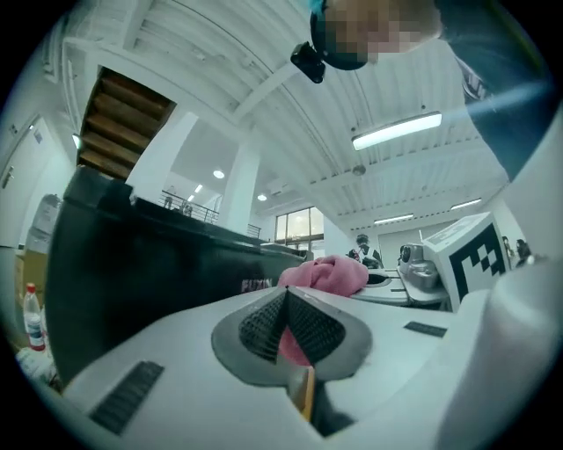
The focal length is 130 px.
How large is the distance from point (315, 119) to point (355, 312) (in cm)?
198.5

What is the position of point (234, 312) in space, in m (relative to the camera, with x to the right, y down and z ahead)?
(-0.031, 0.057, 0.070)

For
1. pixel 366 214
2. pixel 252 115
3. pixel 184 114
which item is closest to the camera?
pixel 184 114

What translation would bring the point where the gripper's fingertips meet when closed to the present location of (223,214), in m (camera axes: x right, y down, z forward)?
(-0.588, -0.109, 1.067)

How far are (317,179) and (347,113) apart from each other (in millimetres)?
1408

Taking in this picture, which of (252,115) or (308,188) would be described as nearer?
(252,115)

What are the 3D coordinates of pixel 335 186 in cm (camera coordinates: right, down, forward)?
(99.8, -67.2, 247.0)

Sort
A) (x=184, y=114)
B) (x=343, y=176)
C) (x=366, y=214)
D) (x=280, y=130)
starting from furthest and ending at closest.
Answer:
(x=366, y=214), (x=343, y=176), (x=280, y=130), (x=184, y=114)

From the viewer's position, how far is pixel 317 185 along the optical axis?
8.725ft

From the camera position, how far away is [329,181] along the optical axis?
8.205 feet

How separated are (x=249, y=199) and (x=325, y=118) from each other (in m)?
1.414

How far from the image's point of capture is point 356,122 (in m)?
1.391

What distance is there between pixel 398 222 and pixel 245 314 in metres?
6.264

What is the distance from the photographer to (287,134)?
1697mm

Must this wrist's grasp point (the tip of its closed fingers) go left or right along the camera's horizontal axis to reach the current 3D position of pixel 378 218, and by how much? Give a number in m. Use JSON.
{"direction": "right", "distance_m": 2.988}

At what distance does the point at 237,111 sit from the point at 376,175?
2.363m

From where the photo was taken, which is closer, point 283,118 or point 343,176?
point 283,118

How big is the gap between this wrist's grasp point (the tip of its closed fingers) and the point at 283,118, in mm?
1946

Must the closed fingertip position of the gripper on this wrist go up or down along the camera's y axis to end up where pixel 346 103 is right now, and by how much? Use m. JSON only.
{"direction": "up", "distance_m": 1.455}

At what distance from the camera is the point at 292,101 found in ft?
4.098

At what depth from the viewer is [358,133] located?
1.535 meters

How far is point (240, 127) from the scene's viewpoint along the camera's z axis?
140.6 cm

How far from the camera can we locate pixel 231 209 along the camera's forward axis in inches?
44.14

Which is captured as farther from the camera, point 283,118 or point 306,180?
point 306,180

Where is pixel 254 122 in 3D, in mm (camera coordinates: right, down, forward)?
(-414, -1354, 1556)

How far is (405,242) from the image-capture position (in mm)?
4039

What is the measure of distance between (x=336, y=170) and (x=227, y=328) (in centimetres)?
265.3
